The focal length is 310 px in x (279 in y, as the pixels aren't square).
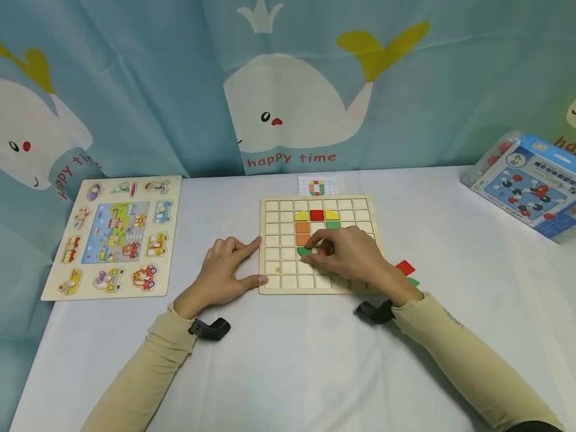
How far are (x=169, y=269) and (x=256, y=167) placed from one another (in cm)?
28.8

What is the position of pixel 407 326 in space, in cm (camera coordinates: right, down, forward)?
(16.5, 17.1, 44.4)

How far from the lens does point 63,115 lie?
0.523 m

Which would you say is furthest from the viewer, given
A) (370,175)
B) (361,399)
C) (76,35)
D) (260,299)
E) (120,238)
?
(370,175)

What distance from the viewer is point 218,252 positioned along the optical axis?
0.528 m

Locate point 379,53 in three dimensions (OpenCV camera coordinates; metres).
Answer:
(0.123, -0.244, 0.438)

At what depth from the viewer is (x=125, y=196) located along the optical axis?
0.640 m

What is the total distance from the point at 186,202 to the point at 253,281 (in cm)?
25.0

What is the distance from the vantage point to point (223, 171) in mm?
722

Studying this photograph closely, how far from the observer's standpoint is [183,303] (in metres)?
0.453

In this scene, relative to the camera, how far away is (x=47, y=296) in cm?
50.8

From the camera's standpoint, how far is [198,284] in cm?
47.9

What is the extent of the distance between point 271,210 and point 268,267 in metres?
0.137

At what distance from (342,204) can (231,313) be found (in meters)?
0.317

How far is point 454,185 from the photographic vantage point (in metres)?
0.675

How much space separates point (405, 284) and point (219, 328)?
286mm

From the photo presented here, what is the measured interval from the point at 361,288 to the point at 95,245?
50.7 centimetres

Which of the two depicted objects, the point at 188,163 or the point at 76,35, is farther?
the point at 188,163

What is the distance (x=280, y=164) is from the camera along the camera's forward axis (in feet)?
2.202

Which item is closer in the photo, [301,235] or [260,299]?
[260,299]

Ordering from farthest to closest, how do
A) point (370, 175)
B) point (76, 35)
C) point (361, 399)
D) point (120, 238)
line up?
point (370, 175), point (120, 238), point (361, 399), point (76, 35)

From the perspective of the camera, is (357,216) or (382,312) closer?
(382,312)

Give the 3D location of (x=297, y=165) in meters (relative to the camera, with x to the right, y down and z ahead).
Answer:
(0.020, -0.119, 0.668)
